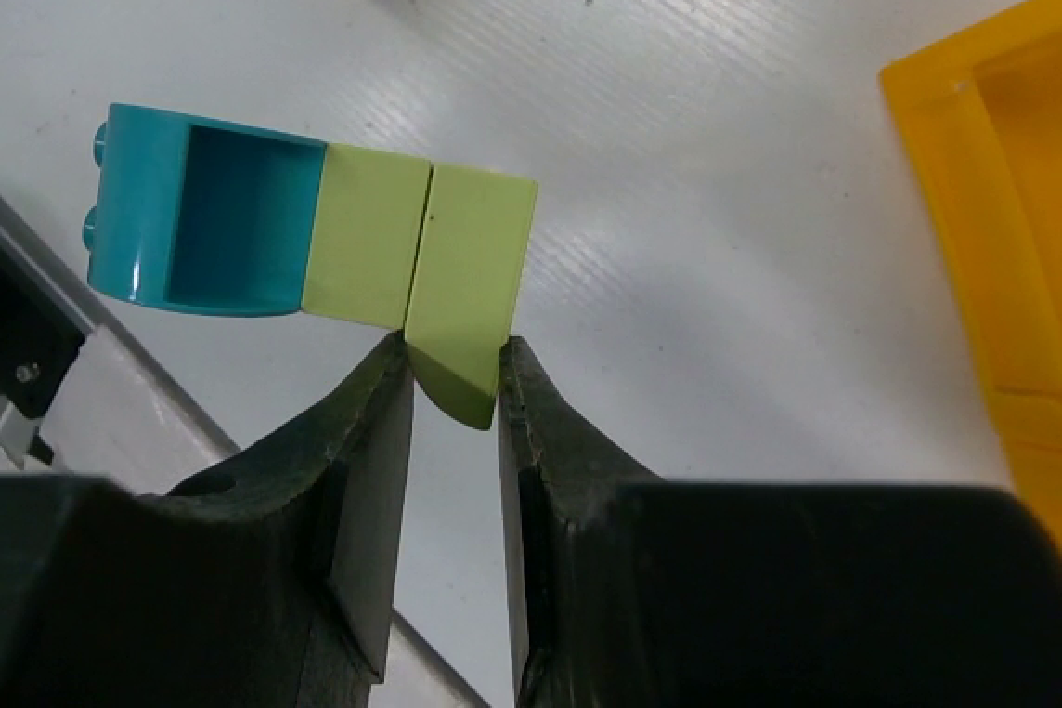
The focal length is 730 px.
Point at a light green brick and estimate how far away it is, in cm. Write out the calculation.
Position in the image: (366, 229)
Endpoints: (351, 319), (380, 151)
Apparent size = √((380 - 351)² + (319 - 151)²) = 170 px
Real size ≈ 3.1 cm
Distance = focal length × real size / apparent size = 730 × 3.1 / 170 = 13.3 cm
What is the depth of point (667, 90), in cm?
27.3
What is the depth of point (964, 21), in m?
0.233
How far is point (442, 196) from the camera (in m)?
0.132
